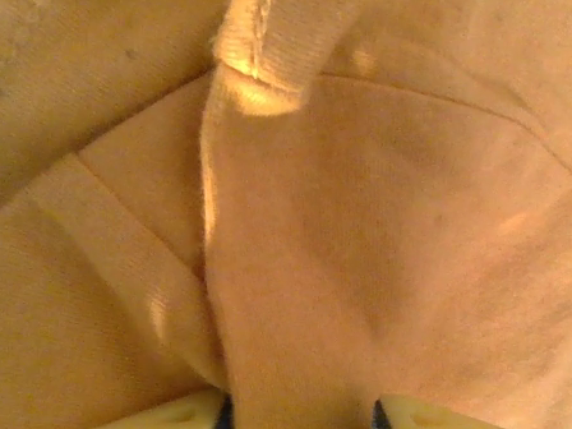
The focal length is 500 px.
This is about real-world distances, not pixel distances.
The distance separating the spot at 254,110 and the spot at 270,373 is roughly 5 centimetres.
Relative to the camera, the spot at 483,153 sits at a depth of 10 centimetres.
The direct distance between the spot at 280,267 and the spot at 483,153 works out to 5 centimetres.
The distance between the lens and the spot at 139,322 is 8 centimetres.
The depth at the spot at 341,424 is 10 centimetres.
